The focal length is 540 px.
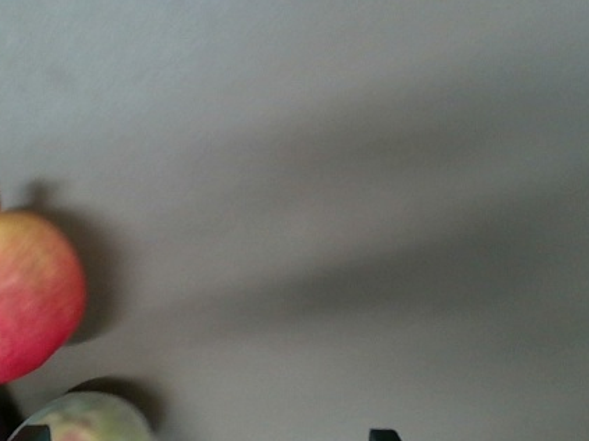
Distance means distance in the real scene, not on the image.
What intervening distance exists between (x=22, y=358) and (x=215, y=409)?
0.113m

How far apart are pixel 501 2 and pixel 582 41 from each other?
0.128 ft

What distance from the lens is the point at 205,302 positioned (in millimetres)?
270

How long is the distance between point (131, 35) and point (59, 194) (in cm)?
8.2

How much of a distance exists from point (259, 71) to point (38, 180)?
0.117m

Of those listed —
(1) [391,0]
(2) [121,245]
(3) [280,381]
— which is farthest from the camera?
(3) [280,381]

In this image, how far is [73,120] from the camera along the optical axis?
0.244 meters

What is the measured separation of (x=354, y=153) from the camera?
0.252 m

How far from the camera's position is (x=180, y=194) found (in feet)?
0.836

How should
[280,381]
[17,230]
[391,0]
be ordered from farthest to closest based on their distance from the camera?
1. [280,381]
2. [391,0]
3. [17,230]

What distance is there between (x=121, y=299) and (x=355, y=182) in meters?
0.130

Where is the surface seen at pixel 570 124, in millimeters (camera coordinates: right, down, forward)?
(122, -42, 251)

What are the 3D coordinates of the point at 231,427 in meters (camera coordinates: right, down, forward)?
(-0.034, 0.114, 0.289)

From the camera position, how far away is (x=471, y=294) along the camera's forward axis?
0.890 feet

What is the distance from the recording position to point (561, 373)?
0.283 m

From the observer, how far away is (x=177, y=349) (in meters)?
0.276

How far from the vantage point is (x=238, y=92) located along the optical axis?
24.4cm

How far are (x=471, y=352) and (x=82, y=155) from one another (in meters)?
0.216

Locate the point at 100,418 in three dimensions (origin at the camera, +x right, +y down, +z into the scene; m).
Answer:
(-0.089, 0.091, 0.237)

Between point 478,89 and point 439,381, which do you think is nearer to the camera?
point 478,89

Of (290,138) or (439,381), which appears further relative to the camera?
(439,381)

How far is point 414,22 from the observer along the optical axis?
0.239 metres

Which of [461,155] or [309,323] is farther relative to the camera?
[309,323]
